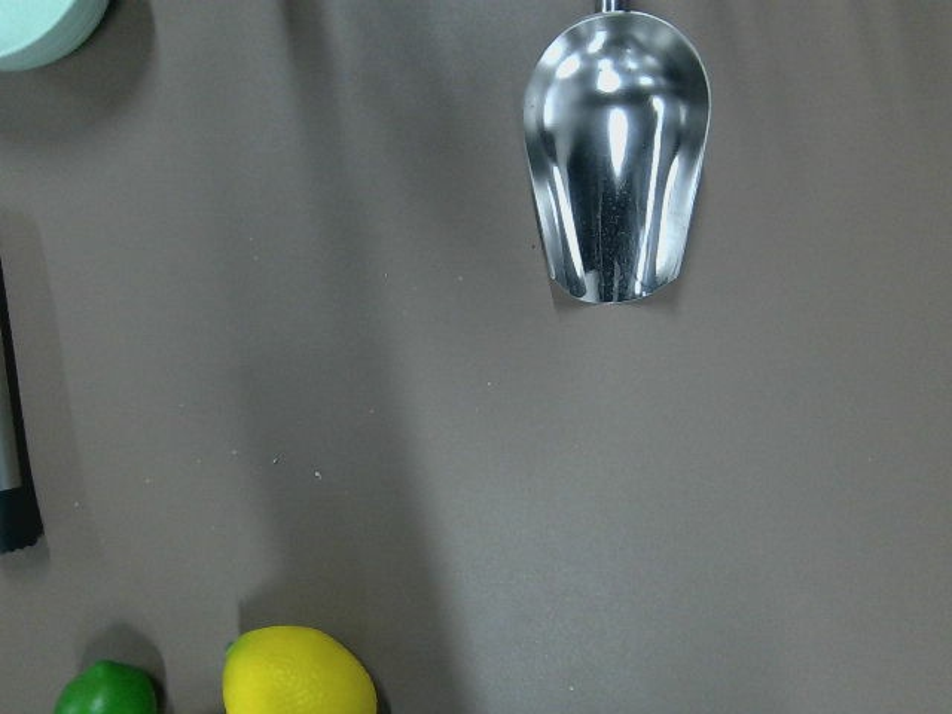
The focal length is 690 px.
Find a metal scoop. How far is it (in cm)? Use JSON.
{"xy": [616, 110], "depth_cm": 36.2}
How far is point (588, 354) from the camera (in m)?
0.396
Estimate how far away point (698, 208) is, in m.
0.392
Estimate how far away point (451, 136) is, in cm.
39.9
